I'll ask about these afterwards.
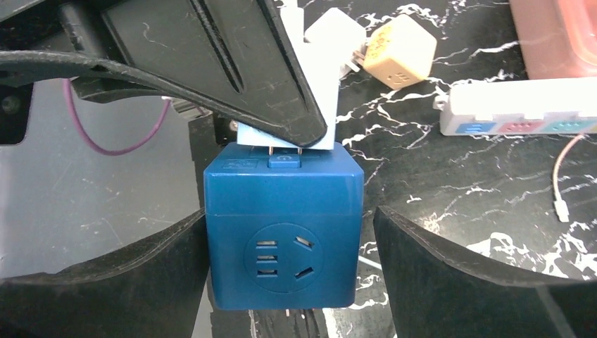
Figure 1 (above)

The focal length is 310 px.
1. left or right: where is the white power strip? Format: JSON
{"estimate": "right"}
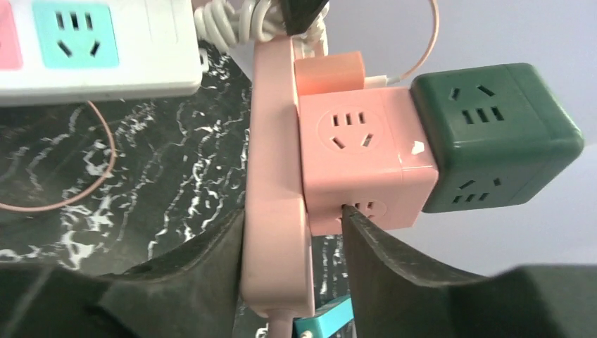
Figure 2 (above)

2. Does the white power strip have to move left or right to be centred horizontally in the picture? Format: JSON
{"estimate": "right"}
